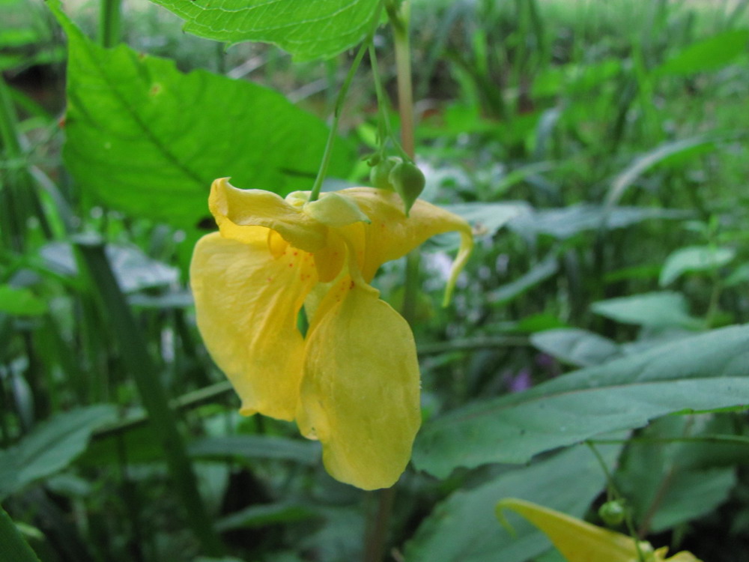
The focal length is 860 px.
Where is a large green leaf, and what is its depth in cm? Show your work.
Location: (649, 310)
Edges: (590, 306), (701, 322)
Size in pixels = √((701 − 590)² + (322 − 306)²) = 112 px
Real size ≈ 2.2 cm
Depth = focal length × real size ÷ size in pixels = 860 × 2.2 ÷ 112 = 16.9 cm
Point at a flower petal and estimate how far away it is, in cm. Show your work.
Location: (361, 387)
Edges: (347, 276), (368, 488)
Size in pixels = √((368 − 347)² + (488 − 276)²) = 213 px
Real size ≈ 2.1 cm
Depth = focal length × real size ÷ size in pixels = 860 × 2.1 ÷ 213 = 8.5 cm
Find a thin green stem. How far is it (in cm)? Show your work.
Location: (383, 107)
Edges: (369, 46), (407, 159)
Size in pixels = √((407 − 369)² + (159 − 46)²) = 119 px
Real size ≈ 1.3 cm
Depth = focal length × real size ÷ size in pixels = 860 × 1.3 ÷ 119 = 9.4 cm
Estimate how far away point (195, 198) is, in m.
0.133
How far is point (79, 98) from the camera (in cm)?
11.5
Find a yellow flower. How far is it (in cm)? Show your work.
Location: (338, 309)
Edges: (269, 192), (381, 486)
Size in pixels = √((381 − 269)² + (486 − 192)²) = 315 px
Real size ≈ 3.3 cm
Depth = focal length × real size ÷ size in pixels = 860 × 3.3 ÷ 315 = 9.0 cm
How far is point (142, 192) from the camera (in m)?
0.134
